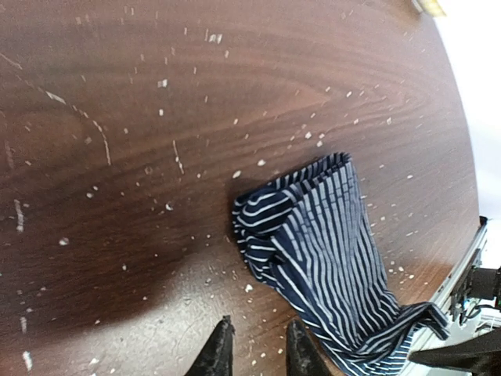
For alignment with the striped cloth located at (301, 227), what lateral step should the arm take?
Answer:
0.023 m right.
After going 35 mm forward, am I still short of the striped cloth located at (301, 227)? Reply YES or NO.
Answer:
YES.
